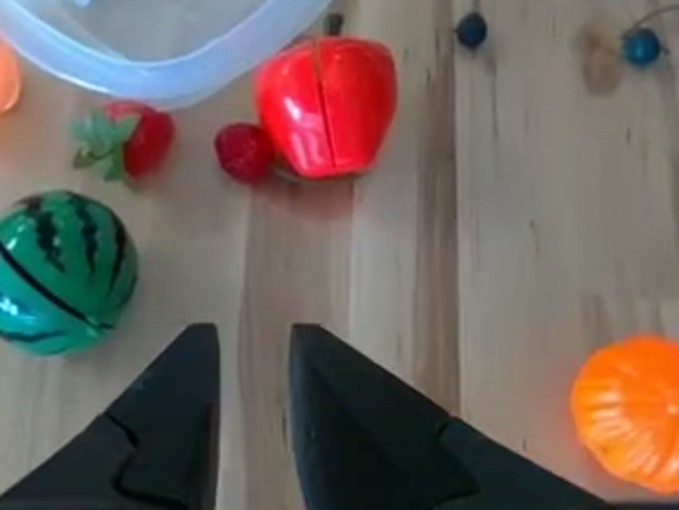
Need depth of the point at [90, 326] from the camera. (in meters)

About 0.246 meters

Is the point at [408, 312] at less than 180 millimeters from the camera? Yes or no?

No

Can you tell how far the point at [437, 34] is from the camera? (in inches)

About 13.8 inches

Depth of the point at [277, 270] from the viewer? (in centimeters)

About 30.2 centimeters

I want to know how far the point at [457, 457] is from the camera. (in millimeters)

About 70 millimeters

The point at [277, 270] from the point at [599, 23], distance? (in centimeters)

About 19.3 centimeters

